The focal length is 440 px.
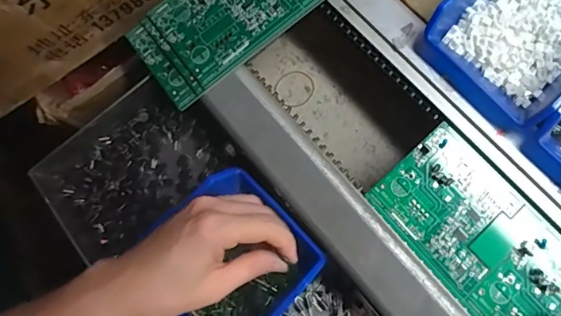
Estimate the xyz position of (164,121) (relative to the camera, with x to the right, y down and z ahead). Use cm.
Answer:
(-10.9, -3.7, 44.9)

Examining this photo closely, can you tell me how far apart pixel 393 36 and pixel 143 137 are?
0.259 meters

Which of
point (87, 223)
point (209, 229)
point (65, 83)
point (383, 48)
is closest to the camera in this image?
point (209, 229)

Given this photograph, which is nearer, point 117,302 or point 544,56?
point 117,302

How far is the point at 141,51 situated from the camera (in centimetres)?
40.9

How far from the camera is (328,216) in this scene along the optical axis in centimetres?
36.0

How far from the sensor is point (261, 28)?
38.2 cm

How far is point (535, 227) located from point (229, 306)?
26.4 centimetres

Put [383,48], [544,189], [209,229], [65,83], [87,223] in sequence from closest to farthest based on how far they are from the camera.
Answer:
[209,229] → [544,189] → [383,48] → [87,223] → [65,83]

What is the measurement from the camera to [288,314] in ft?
1.340

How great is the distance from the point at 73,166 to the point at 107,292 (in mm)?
199

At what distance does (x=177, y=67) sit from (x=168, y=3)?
5.9 centimetres

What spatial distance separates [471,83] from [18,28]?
38.2 cm

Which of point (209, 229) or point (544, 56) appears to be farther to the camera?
point (544, 56)

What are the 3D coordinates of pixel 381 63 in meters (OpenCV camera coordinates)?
(0.093, -0.087, 0.392)

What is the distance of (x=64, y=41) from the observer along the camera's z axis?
440mm

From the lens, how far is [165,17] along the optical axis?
15.73 inches

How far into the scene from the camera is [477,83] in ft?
1.153

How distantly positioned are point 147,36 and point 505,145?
1.065 ft

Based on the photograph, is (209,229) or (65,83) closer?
(209,229)

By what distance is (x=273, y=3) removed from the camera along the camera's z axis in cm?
38.3

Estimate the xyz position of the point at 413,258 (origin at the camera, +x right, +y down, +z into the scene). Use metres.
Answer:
(0.106, 0.079, 0.348)

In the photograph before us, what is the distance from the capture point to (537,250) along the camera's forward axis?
0.335 meters
